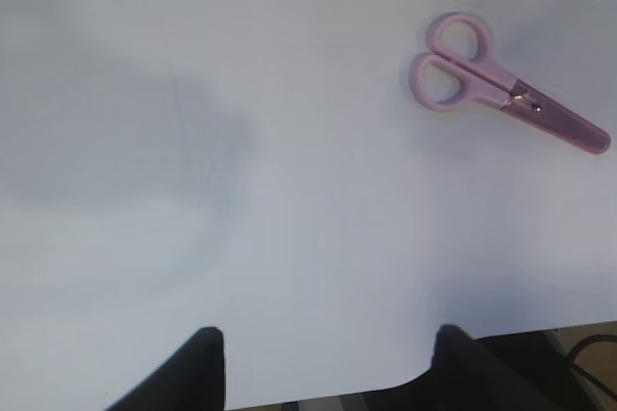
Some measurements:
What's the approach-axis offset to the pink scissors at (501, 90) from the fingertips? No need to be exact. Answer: Roughly 0.19 m
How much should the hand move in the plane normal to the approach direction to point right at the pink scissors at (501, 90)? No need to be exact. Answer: 0.10 m to the right, then 0.05 m up
